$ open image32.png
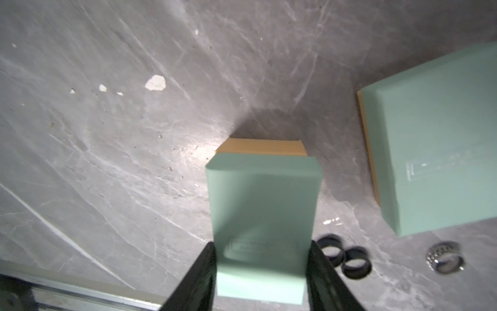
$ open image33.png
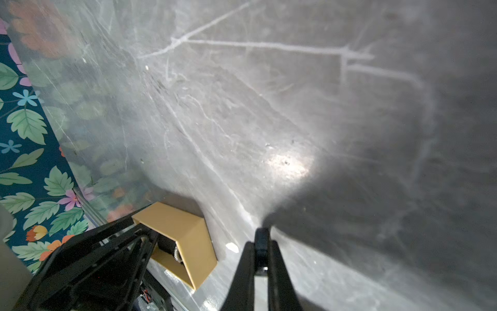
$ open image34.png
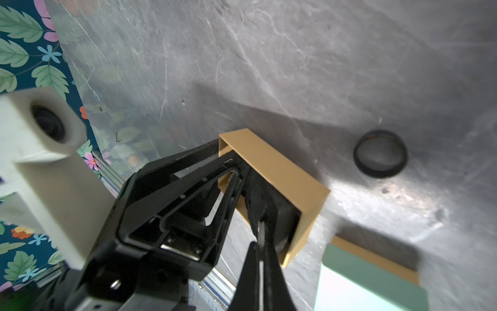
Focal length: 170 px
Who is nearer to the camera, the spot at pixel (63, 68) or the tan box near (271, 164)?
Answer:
The tan box near (271, 164)
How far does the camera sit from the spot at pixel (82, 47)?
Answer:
279mm
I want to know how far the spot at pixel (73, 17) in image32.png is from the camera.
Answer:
100mm
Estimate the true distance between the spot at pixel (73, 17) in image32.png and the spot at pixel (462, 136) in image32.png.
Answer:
207mm
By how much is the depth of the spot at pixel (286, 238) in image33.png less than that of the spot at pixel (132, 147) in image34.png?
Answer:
200mm
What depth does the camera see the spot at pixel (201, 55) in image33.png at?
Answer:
91mm
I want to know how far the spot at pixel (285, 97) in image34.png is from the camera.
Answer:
113mm
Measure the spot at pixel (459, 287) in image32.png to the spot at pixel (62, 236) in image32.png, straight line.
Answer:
346mm
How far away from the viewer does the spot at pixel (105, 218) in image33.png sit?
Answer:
382mm
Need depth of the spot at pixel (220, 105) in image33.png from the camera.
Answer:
95mm
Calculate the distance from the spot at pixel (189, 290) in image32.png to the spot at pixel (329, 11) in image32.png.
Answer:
132mm
